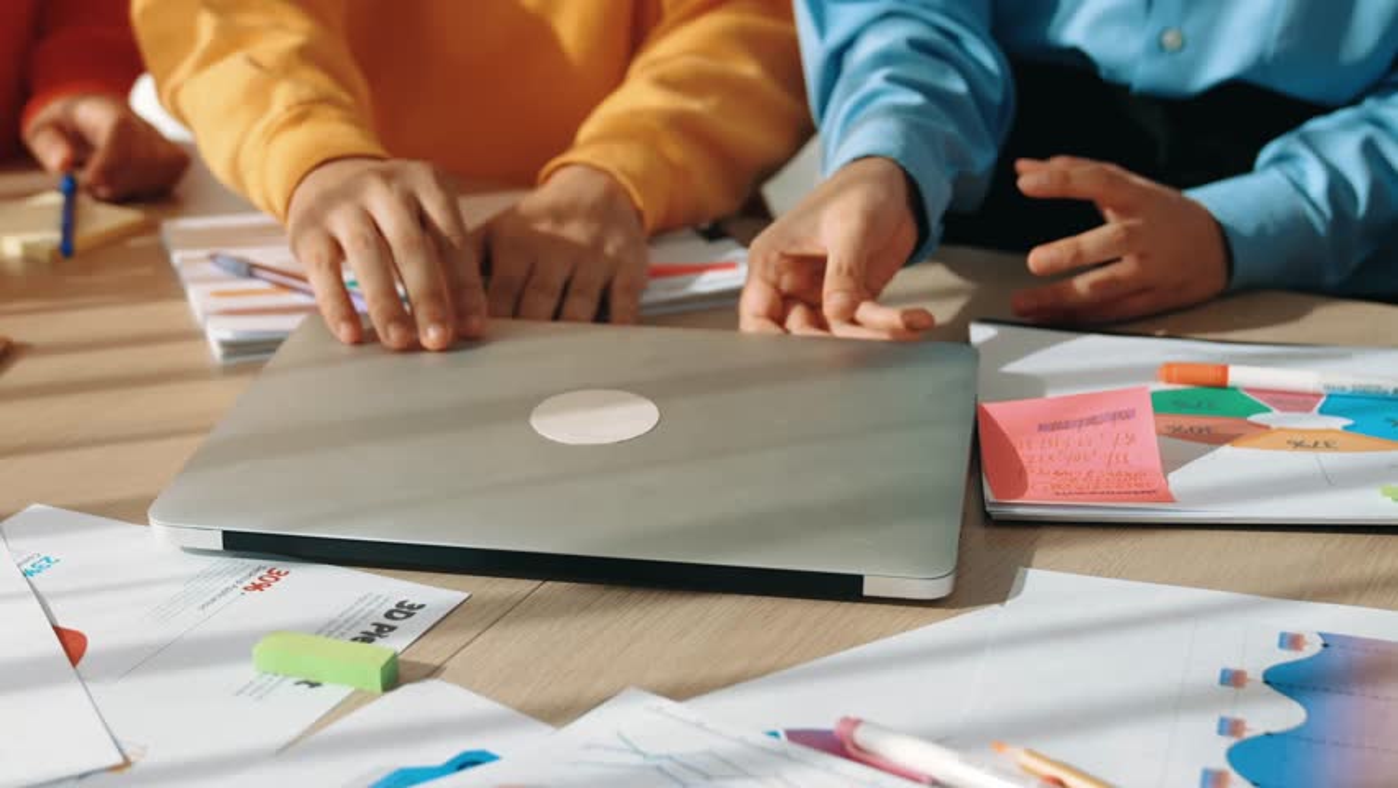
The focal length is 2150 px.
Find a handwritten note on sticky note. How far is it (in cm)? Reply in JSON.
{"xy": [1073, 448], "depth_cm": 89.3}
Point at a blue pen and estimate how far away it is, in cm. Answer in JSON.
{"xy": [68, 214], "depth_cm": 118.9}
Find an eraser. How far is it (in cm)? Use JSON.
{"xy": [327, 660], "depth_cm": 75.4}
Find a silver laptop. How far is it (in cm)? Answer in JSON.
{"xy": [596, 458], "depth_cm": 84.4}
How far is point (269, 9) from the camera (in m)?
1.198
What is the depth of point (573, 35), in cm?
128.0
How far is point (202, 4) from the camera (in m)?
1.194
